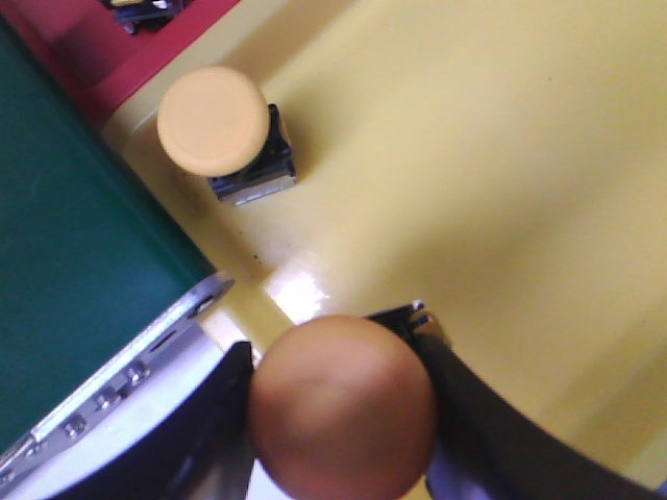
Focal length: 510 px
1. For the log: distance between the surface at <392, 234> and the surface at <213, 363>?
A: 10.5 cm B: 6.9 cm
A
2. For the surface at <546, 334> and the surface at <69, 438>, how much farther from the camera is the first?
A: 10.3 cm B: 39.8 cm C: 20.3 cm D: 5.3 cm
D
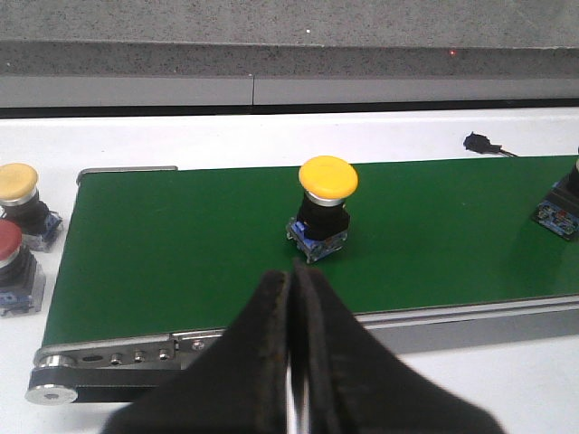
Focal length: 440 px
3. For the log: distance between the surface at <83, 66> and the surface at <67, 72>?
A: 1.0 cm B: 4.0 cm C: 2.0 cm D: 0.5 cm
C
4. For the surface at <549, 168> and the surface at <260, 295>, how much farther from the camera is the first?
A: 47.0 cm B: 31.9 cm
B
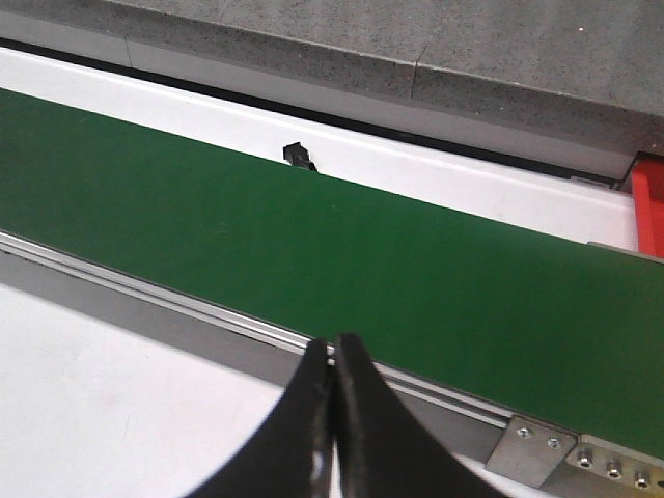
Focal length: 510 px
5. For the log: distance between the surface at <61, 267> and the surface at <212, 385>?
A: 6.9 cm B: 12.9 cm C: 3.7 cm D: 24.3 cm
B
6. For the surface at <212, 385> and the surface at <245, 478>, how much farther from the camera is the first?
A: 18.0 cm B: 29.1 cm
B
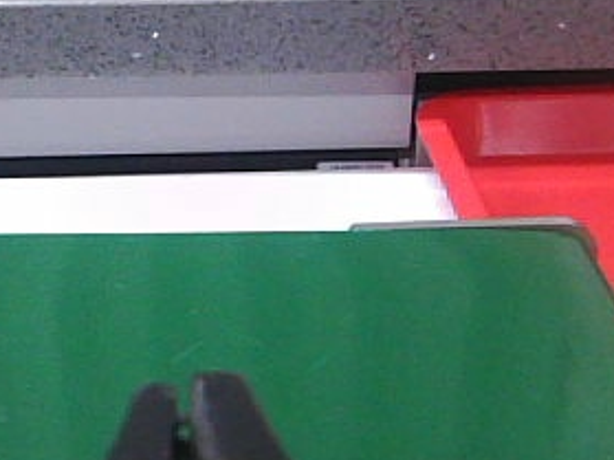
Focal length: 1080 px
7. For the log: distance between the surface at <496, 452> and the surface at <29, 84>?
A: 12.6 cm B: 20.1 cm C: 51.0 cm D: 32.1 cm
D
